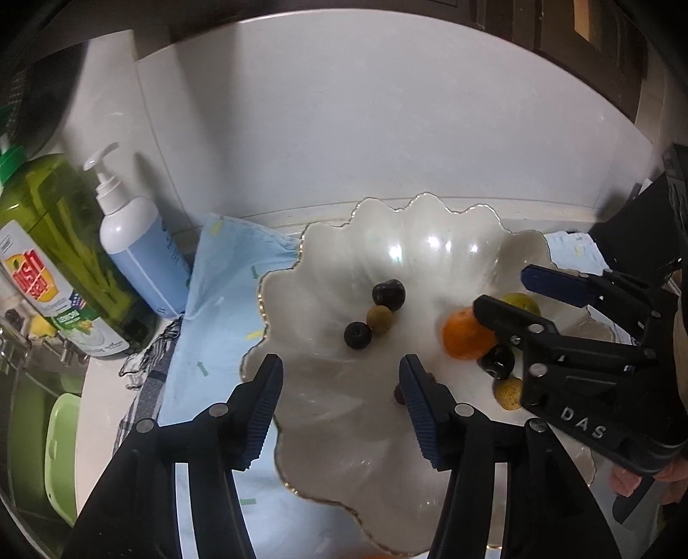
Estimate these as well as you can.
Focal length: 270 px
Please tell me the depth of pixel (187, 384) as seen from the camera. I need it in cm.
19.2 cm
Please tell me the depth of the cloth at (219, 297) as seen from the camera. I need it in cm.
24.5 cm
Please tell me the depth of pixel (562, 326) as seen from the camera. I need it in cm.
17.6 cm
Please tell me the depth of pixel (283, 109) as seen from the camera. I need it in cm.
16.7 cm
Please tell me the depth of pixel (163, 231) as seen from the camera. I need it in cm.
18.4 cm
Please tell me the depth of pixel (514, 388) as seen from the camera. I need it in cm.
15.5 cm
